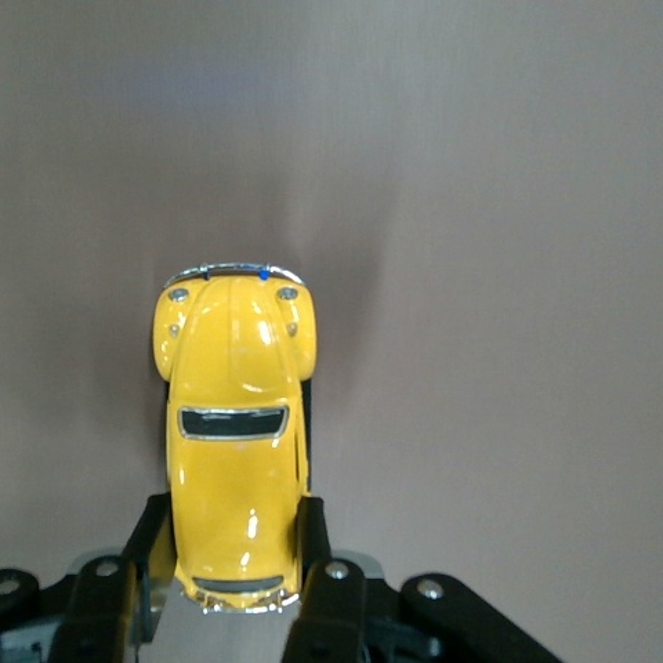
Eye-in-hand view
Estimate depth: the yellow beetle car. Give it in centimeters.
13.7 cm
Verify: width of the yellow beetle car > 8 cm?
No
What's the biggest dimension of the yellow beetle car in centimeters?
9.6 cm
